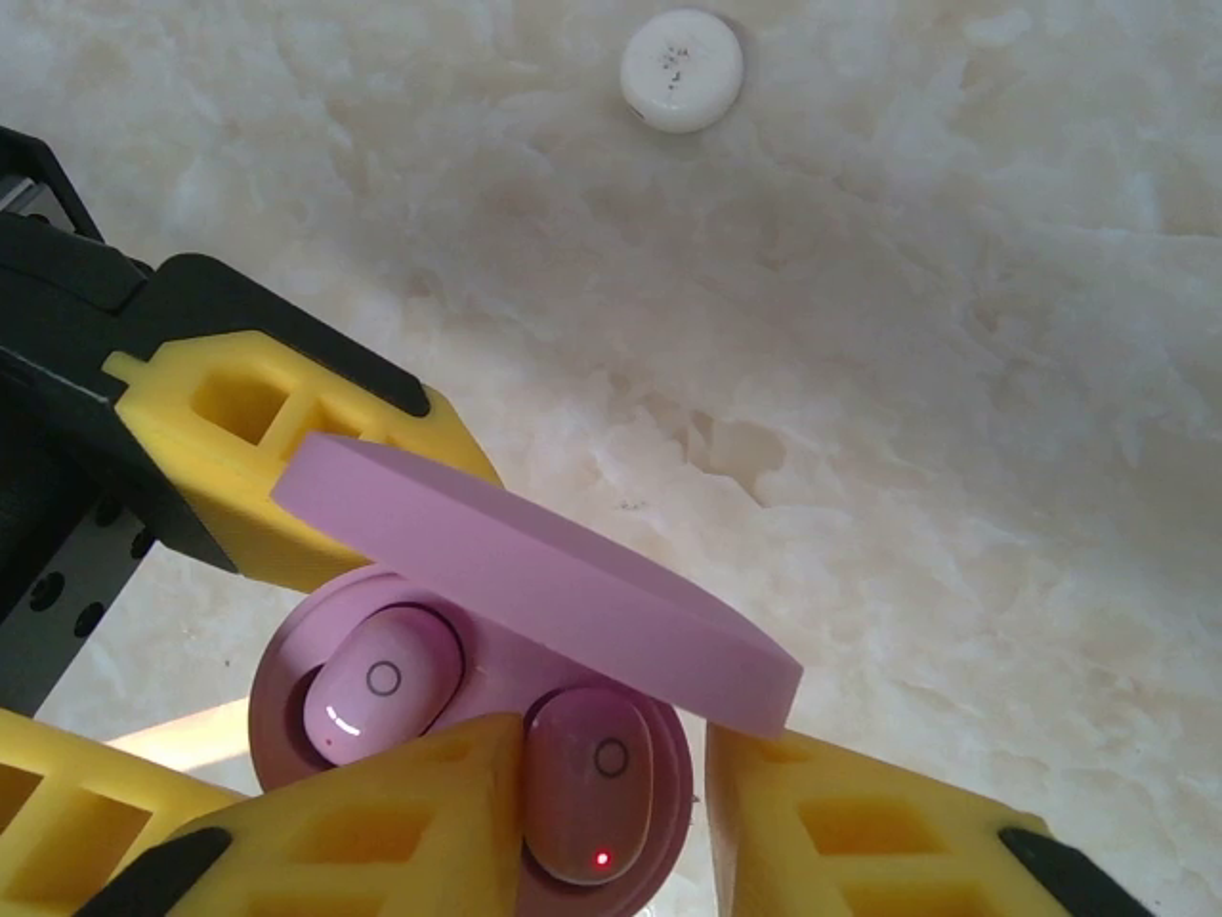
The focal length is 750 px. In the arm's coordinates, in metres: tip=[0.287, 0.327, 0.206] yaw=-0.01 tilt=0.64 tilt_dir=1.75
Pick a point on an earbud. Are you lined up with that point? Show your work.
Earbud: pixel (392, 673)
Going straight down, the gripper lands at: (616, 750)
Offset right in the image ≈ -0.026 m
Offset up in the image ≈ 0.010 m
Image right, in the arm's axes = (cos(yaw), sin(yaw)) = (cos(-0.01), sin(-0.01)) = (1.000, -0.010)
Image up, in the arm's axes = (-sin(yaw), cos(yaw)) = (0.010, 1.000)
Move = offset right × image right + offset up × image up = -0.026 × (1.000, -0.010) + 0.010 × (0.010, 1.000) = (-0.026, 0.010) m
Target = tip + move = (0.287, 0.327) + (-0.026, 0.010) = (0.261, 0.337) m
Distance to move = √((-0.026)² + 0.010²) = 0.028 m
Lined up (within 0.02 m)? 0.028 ≥ 0.02, so no
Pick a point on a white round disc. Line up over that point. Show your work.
White round disc: pixel (680, 67)
Going straight down, the gripper lands at: (616, 750)
Offset right in the image ≈ 0.005 m
Offset up in the image ≈ 0.224 m
Image right, in the arm's axes = (cos(yaw), sin(yaw)) = (cos(-0.01), sin(-0.01)) = (1.000, -0.010)
Image up, in the arm's axes = (-sin(yaw), cos(yaw)) = (0.010, 1.000)
Move = offset right × image right + offset up × image up = 0.005 × (1.000, -0.010) + 0.224 × (0.010, 1.000) = (0.007, 0.224) m
Target = tip + move = (0.287, 0.327) + (0.007, 0.224) = (0.294, 0.551) m
Distance to move = √(0.007² + 0.224²) = 0.224 m
Lined up before the move (within 0.02 m)? 0.224 ≥ 0.02, so no
